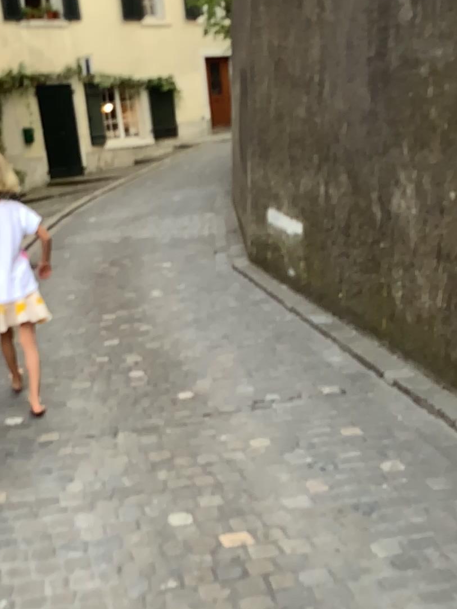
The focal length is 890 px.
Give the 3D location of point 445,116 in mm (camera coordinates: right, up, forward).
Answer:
(956, 828, 4090)

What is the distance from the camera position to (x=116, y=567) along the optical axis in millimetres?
2782

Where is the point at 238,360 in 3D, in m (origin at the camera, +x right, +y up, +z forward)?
(0.06, -0.31, 4.91)

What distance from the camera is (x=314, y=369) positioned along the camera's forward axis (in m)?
4.70

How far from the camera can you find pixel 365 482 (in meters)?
3.31

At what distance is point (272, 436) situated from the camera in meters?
3.82

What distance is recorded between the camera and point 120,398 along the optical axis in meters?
4.42

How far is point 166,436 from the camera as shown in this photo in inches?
153

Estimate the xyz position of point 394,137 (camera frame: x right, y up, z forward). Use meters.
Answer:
(0.83, 0.84, 4.63)

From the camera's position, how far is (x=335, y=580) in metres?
2.64

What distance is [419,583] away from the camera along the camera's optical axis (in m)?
2.60

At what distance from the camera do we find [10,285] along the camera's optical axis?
4.22m
